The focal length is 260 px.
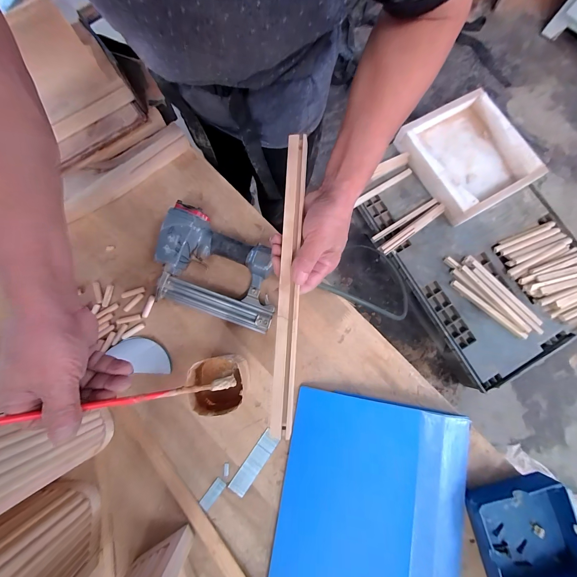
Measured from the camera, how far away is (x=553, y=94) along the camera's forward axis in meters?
1.43

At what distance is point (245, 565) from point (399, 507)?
246mm

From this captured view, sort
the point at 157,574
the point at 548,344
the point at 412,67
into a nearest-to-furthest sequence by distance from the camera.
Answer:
1. the point at 412,67
2. the point at 157,574
3. the point at 548,344

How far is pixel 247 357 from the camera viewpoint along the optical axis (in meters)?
0.46

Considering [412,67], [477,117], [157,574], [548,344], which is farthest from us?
[477,117]

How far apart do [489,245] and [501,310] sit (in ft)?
1.00

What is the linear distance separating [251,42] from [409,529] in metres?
0.63

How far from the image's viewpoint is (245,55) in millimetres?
261

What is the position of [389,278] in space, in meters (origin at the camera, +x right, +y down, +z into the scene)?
(0.493, -0.049, 1.283)

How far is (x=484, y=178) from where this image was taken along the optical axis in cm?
117.8

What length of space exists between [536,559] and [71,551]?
67.2 centimetres

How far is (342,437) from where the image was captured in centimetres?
43.0

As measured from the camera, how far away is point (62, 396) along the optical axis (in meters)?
0.24

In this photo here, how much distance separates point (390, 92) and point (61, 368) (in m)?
0.43

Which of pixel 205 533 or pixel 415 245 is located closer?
pixel 205 533

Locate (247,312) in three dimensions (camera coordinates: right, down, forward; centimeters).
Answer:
(-7.1, 4.1, 44.9)

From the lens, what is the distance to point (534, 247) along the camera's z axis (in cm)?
115.6

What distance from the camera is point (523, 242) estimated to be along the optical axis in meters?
1.16

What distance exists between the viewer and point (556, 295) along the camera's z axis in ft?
3.67

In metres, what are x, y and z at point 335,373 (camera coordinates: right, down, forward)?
(0.081, 0.148, 0.455)

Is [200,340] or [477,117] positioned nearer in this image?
[200,340]

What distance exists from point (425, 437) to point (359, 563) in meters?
0.20

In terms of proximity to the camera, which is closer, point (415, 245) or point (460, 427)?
point (460, 427)
